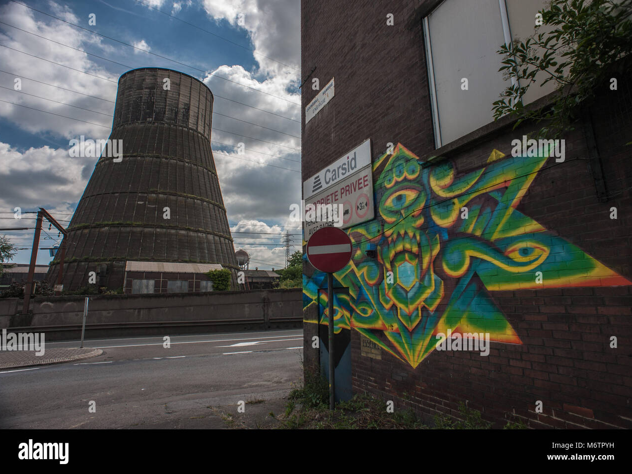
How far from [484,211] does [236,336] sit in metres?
16.9

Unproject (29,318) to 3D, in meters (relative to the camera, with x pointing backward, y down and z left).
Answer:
(-19.16, 4.64, 16.23)

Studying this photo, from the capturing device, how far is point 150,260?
34.6 metres

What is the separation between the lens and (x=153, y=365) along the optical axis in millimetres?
10685

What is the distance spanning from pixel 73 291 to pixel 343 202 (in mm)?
35327

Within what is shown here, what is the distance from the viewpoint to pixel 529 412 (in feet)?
11.3

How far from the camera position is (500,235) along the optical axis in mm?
3805

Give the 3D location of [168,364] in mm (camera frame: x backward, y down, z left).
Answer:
(-10771, 4067, 4714)

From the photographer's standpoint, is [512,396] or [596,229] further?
[512,396]

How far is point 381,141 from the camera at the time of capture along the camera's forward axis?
5.89m

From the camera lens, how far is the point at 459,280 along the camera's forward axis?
13.8ft

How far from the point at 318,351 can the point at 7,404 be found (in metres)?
6.39

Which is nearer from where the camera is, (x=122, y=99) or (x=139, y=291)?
(x=139, y=291)

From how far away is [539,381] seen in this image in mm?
3381

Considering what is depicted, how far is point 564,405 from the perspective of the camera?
10.5 ft

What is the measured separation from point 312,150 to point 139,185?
1416 inches

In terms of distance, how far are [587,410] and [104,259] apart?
127 feet

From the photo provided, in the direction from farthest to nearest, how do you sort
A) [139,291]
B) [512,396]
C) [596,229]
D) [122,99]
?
[122,99]
[139,291]
[512,396]
[596,229]

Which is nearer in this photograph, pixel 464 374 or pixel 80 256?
pixel 464 374

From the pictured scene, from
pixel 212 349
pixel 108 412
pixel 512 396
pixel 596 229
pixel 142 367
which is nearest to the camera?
pixel 596 229

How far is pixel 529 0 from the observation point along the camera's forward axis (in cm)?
388

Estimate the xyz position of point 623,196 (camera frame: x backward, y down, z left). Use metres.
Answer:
(-2.89, -0.34, -2.64)

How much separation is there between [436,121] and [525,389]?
142 inches
